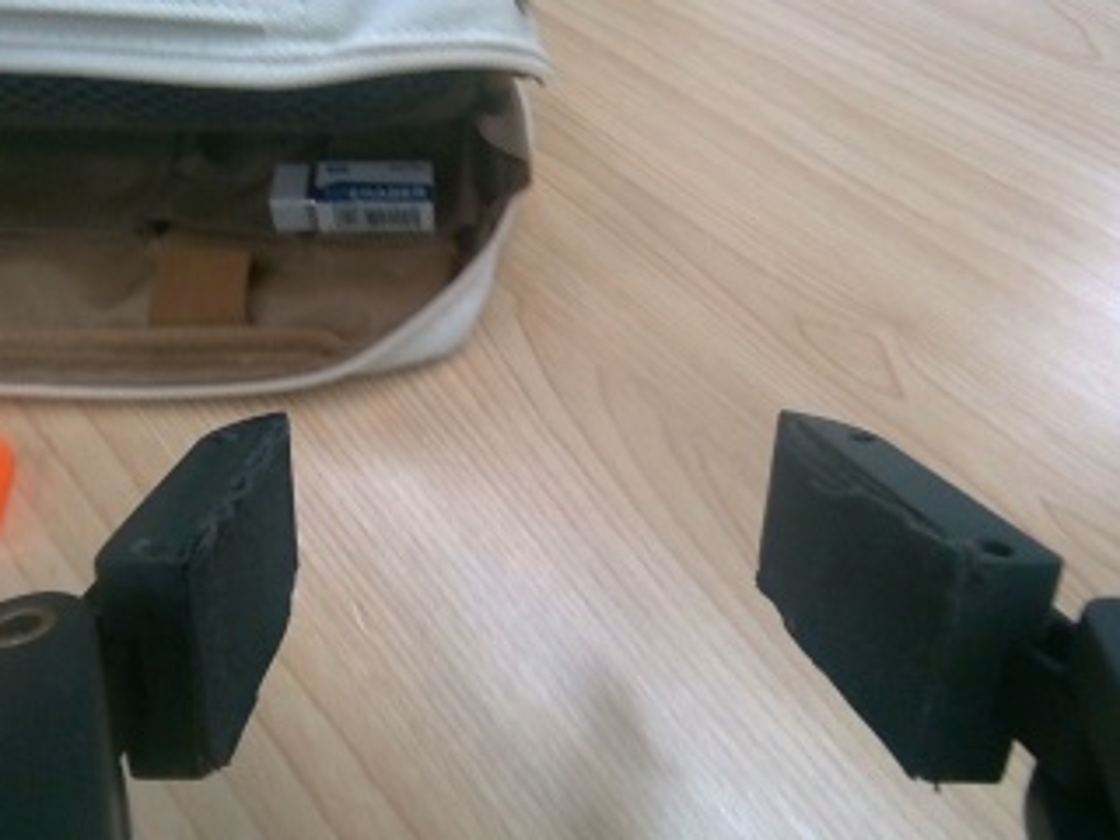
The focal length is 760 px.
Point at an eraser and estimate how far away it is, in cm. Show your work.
Location: (351, 197)
Edge pixels: (271, 197), (432, 197)
Span in pixels = 432 - 271 = 161 px
True span ≈ 4.2 cm
Distance from the camera = focal length × true span / span in pixels = 760 × 4.2 / 161 = 19.8 cm
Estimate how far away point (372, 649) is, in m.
0.156
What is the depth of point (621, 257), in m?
0.208
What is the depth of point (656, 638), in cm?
15.6
